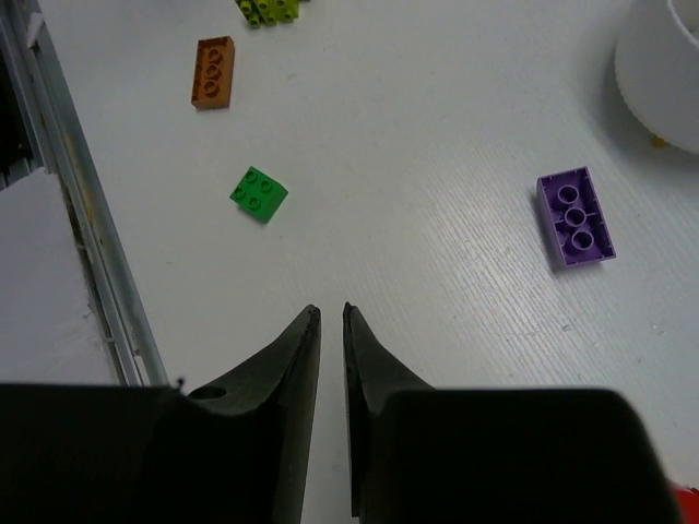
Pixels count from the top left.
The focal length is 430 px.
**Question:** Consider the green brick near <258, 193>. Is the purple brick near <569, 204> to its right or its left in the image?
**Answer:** right

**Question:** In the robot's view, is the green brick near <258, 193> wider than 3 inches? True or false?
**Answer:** False.

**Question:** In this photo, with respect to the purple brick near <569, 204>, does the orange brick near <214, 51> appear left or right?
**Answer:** left

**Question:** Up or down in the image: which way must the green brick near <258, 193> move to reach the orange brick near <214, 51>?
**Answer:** up

